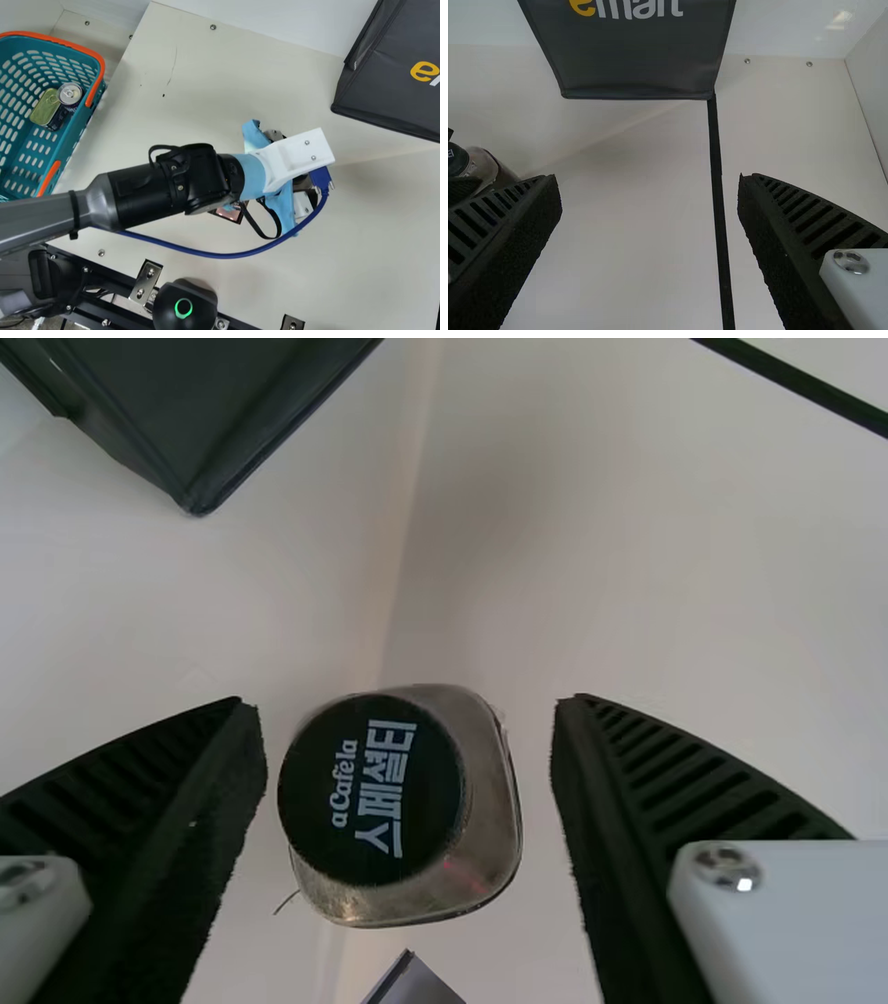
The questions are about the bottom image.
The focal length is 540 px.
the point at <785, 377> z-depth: 32.4 centimeters.
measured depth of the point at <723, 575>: 29.2 centimeters.
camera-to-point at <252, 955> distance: 25.1 centimeters.
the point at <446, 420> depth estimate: 32.5 centimeters.
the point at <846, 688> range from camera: 27.3 centimeters.
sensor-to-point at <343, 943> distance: 25.1 centimeters.
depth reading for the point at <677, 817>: 8.1 centimeters.
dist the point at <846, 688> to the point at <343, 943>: 27.9 centimeters.
